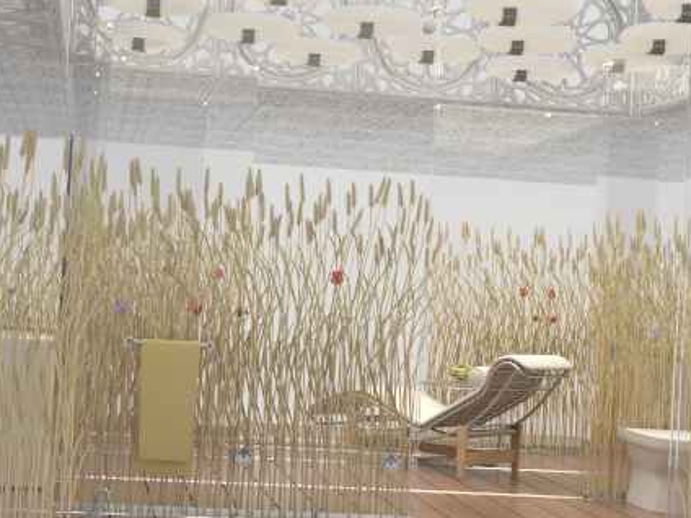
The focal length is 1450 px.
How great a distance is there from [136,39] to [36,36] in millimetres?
1338

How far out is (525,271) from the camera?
36.7ft

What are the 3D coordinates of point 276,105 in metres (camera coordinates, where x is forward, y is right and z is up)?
(7.09, -0.34, 0.76)

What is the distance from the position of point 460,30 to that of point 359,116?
5.55m

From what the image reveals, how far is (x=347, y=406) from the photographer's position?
281 inches

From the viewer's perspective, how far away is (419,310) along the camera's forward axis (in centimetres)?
721

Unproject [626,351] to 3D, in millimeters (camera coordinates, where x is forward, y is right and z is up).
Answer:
(8709, 1663, -547)

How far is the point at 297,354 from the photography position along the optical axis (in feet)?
23.3

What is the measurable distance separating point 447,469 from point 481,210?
235 cm

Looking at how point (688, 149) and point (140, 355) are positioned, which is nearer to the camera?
point (688, 149)

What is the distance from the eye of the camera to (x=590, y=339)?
8741mm

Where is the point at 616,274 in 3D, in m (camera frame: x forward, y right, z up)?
(8.70, 1.60, -0.09)

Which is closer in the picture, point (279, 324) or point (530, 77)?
point (279, 324)

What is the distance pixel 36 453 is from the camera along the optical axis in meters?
5.65

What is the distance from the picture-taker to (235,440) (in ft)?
23.1

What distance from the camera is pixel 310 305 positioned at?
7111 mm

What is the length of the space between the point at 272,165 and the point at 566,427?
496cm

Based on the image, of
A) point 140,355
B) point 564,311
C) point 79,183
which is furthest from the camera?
point 564,311

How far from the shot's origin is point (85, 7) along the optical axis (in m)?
5.70

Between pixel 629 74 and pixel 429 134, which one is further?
pixel 629 74

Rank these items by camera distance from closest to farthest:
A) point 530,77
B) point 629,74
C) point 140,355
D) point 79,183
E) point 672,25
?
point 79,183 → point 140,355 → point 629,74 → point 672,25 → point 530,77

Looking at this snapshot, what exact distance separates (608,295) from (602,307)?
8cm

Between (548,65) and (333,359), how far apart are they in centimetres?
525
